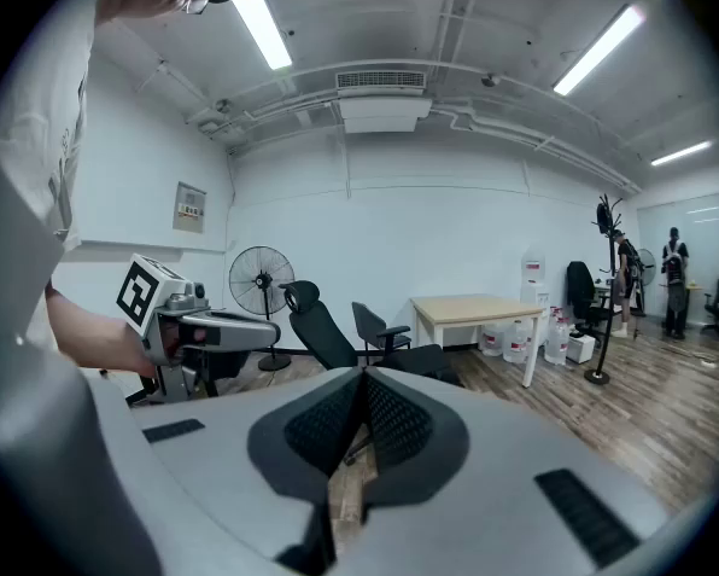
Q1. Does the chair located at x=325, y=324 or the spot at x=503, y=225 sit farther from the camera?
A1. the spot at x=503, y=225

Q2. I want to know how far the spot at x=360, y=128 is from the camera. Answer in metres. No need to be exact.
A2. about 1.8 m

